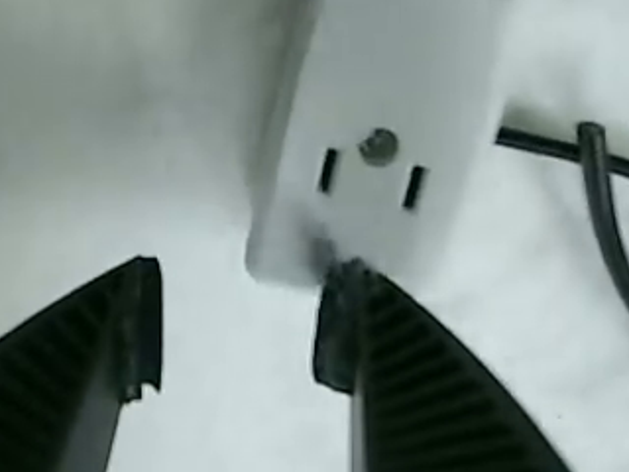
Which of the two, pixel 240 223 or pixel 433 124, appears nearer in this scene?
pixel 433 124

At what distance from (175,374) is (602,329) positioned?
0.248 ft

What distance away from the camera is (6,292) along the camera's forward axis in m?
0.14

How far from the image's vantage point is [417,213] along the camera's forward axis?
0.13 metres

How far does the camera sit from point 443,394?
4.12 inches

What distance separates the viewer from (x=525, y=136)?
0.15 m

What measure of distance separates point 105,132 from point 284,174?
0.107 feet

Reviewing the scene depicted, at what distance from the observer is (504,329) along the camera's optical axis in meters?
0.16

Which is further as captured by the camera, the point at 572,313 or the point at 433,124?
the point at 572,313

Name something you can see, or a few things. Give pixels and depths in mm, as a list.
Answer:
- white outlet socket (378, 126): 123 mm

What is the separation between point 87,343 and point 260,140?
47 millimetres

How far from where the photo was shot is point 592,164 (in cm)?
14.7

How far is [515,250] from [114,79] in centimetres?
7.4

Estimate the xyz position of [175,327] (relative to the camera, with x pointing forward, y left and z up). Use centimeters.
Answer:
(15.2, 2.4, -1.6)

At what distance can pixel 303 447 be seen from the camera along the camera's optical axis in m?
0.17

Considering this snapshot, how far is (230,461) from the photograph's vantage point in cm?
16.4

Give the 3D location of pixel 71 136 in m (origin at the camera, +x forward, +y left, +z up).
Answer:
(0.137, 0.038, 0.016)

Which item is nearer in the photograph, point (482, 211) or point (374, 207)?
point (374, 207)
